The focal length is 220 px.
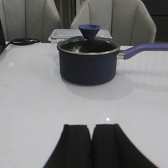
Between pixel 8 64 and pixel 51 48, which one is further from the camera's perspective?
pixel 51 48

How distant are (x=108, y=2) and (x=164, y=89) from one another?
0.83 meters

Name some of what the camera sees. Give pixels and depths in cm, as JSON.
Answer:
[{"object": "saucepan", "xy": [88, 62], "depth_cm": 53.9}]

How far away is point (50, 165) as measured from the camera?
8.4cm

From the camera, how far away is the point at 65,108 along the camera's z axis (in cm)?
50.2

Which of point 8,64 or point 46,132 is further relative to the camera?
point 8,64

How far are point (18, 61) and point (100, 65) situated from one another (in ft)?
1.19

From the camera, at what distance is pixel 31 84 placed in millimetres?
614

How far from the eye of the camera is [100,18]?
50.28 inches

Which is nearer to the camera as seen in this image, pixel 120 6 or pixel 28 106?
pixel 28 106

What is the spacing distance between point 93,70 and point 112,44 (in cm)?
10.3

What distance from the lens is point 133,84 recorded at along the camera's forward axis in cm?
60.9

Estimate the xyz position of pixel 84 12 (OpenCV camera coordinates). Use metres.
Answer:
(0.005, -0.403, 1.225)

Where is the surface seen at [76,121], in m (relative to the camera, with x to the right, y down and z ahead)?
(-0.016, 0.078, 0.458)

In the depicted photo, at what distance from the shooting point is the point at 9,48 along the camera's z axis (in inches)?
36.18

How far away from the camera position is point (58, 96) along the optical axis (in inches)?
21.73

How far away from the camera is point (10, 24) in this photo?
1.40m
